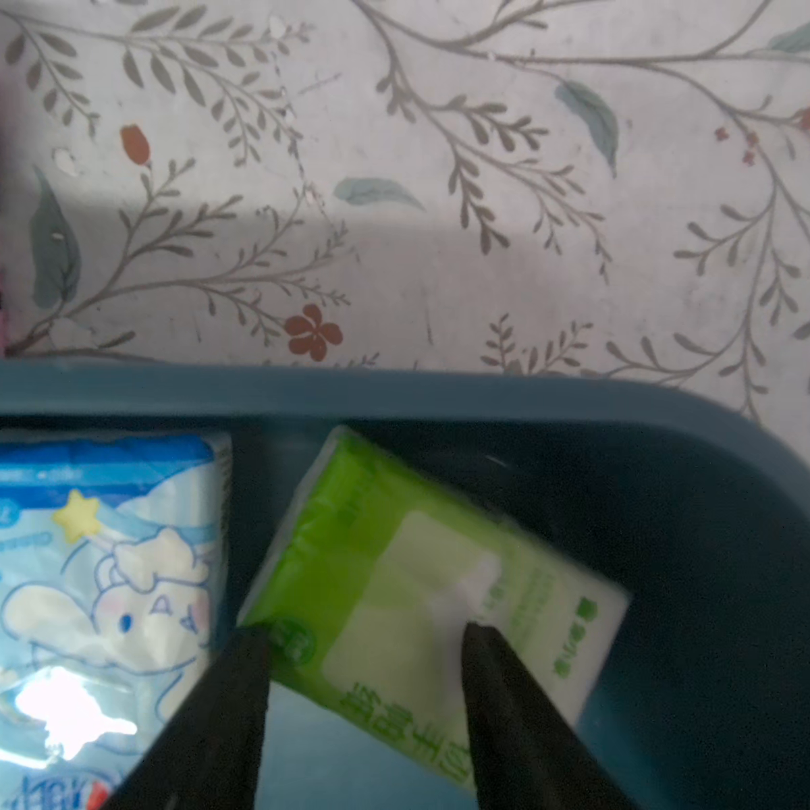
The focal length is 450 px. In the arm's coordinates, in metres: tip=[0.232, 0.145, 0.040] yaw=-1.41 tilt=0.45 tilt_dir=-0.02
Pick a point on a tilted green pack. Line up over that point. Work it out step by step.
Tilted green pack: pixel (422, 553)
Spot straight below the gripper: (366, 656)
Error right in the picture ≈ 0.010 m
Error up in the picture ≈ 0.023 m
Picture right, in the arm's axes = (cos(yaw), sin(yaw)) = (cos(-1.41), sin(-1.41)) = (0.160, -0.987)
Picture up, in the arm's axes = (-sin(yaw), cos(yaw)) = (0.987, 0.160)
Move = error right × picture right + error up × picture up = 0.010 × (0.160, -0.987) + 0.023 × (0.987, 0.160) = (0.024, -0.006) m
Goal = tip + move = (0.232, 0.145) + (0.024, -0.006) = (0.256, 0.139) m
Length of the move = √(0.024² + (-0.006)²) = 0.025 m
Lined up already (within 0.02 m)? 0.025 ≥ 0.02, so no
